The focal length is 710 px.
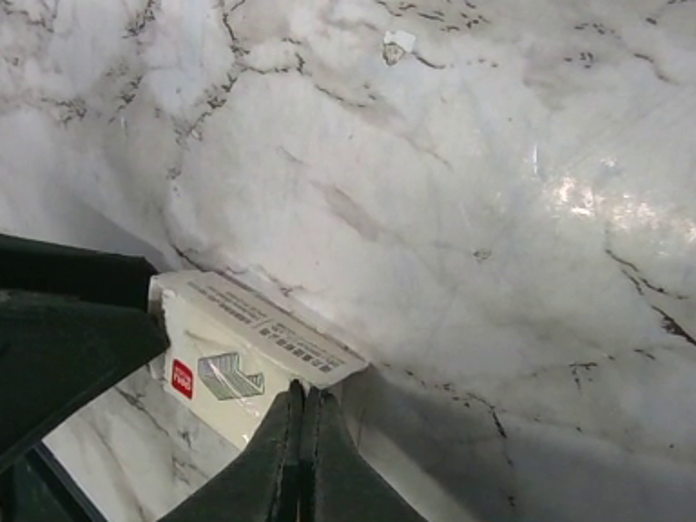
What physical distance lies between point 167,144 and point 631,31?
12.2cm

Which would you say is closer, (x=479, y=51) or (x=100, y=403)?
(x=479, y=51)

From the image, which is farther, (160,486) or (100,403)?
(100,403)

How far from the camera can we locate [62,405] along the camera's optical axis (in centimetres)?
17.1

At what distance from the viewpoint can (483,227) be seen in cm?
12.1

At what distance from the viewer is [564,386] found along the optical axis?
4.56 inches

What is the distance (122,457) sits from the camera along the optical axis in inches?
10.20

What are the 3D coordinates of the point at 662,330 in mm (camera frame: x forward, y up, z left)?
(102, -10, -45)

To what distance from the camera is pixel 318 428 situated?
11.8 cm

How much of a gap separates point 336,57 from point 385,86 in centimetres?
1.3

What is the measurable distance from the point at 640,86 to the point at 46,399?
146 millimetres

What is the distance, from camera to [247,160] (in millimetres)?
164

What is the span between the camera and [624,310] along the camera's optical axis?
0.348 ft

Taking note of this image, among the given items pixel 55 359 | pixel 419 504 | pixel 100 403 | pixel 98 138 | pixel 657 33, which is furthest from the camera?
pixel 100 403

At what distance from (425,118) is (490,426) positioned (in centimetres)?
5.6

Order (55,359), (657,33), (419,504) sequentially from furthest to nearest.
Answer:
(55,359), (419,504), (657,33)

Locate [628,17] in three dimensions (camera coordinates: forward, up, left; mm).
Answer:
(97, 32, -37)

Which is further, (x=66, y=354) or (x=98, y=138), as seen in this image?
(x=98, y=138)

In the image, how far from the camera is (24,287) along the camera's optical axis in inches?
7.45

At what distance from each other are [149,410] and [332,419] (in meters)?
0.13

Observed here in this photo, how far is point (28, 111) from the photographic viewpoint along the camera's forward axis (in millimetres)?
244

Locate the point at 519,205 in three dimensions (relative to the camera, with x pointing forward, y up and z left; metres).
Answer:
(0.115, 0.009, -0.027)

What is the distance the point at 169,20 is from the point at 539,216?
107mm
